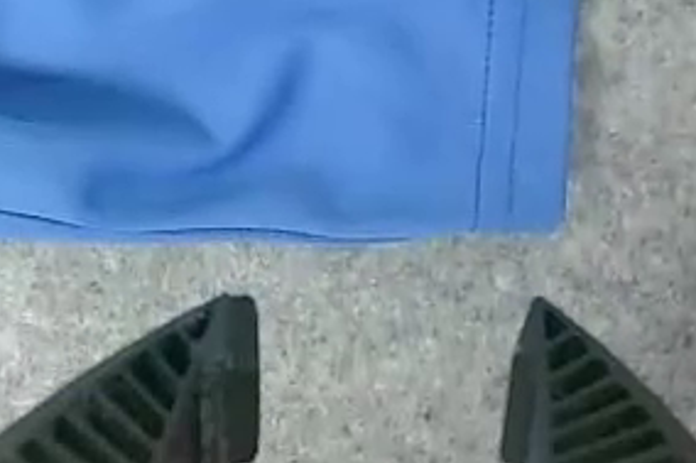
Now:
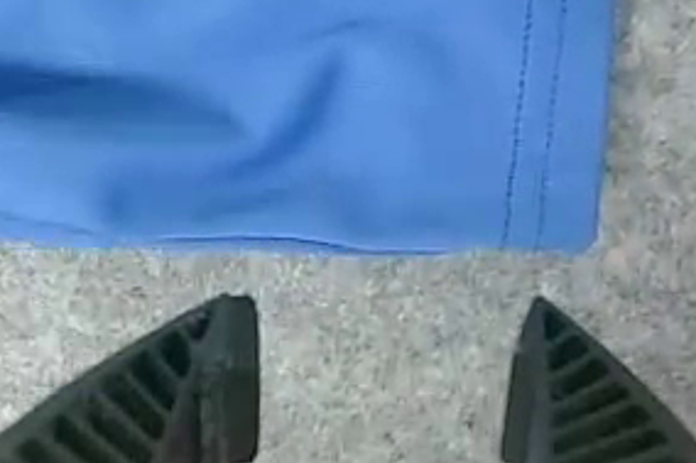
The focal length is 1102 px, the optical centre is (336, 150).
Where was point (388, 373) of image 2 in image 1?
[345, 366]
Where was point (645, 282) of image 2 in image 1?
[598, 274]
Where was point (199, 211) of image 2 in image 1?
[154, 205]
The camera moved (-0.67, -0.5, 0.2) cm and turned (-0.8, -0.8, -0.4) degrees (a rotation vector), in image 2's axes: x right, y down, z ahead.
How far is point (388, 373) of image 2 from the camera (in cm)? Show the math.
Match in image 1: (345, 366)
Lens distortion: small
Corrected for the turn = (345, 366) rotated by (0.8, 0.8, 0.4) degrees = (359, 350)
Disparity in x = 359 − 388 = -29 px
Pixels from centre = 359 − 336 = 23 px
Depth = (focal length × move right − pixels from centre × move ahead) / disparity = (1102 × (-0.67) − 23 × 0.2) / (-29) = (-738.34 − 4.6) / (-29) = -742.94 / (-29) = 25.6 cm
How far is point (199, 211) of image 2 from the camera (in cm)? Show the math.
Match in image 1: (154, 205)
Lens distortion: small
Corrected for the turn = (154, 205) rotated by (0.8, 0.8, 0.4) degrees = (170, 188)
Disparity in x = 170 − 199 = -29 px
Pixels from centre = 170 − 336 = -166 px
Depth = (focal length × move right − pixels from centre × move ahead) / disparity = (1102 × (-0.67) − (-166) × 0.2) / (-29) = (-738.34 − (-33.2)) / (-29) = -705.14 / (-29) = 24.3 cm
